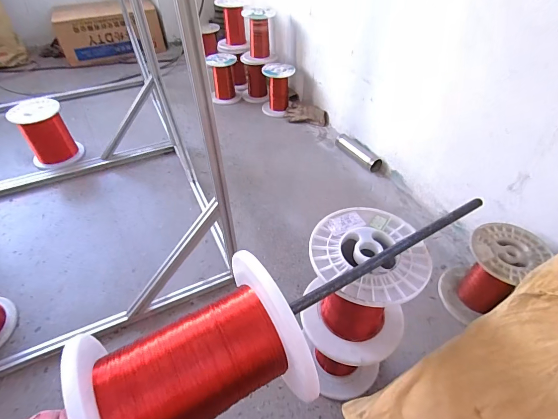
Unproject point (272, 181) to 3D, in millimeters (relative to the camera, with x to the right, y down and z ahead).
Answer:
(-29, -121, 1404)

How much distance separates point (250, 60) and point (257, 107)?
244 millimetres

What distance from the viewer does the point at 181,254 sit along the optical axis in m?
0.852

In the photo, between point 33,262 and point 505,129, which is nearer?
point 505,129

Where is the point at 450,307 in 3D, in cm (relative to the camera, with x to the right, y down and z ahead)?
(49.9, 28.6, 94.8)

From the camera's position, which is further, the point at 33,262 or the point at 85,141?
the point at 85,141

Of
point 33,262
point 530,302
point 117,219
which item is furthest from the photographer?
point 117,219

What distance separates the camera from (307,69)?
5.467ft

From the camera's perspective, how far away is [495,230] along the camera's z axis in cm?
87.7

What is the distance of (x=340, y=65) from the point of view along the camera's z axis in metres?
1.434

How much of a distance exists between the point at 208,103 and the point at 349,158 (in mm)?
938

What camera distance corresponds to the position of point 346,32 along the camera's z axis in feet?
4.401

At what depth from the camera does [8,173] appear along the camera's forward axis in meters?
1.430

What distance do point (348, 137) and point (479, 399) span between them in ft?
3.928

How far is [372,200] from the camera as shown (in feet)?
4.126

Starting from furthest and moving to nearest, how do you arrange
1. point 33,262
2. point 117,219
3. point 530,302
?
point 117,219, point 33,262, point 530,302

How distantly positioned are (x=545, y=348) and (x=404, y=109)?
3.101ft

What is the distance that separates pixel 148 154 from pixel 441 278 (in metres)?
1.288

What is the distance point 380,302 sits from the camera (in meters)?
0.483

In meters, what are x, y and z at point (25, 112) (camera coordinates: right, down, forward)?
(-1.027, -0.392, 1.321)

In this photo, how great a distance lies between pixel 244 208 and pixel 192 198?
22.3 centimetres

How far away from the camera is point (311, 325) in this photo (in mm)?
678

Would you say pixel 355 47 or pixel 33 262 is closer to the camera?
pixel 33 262
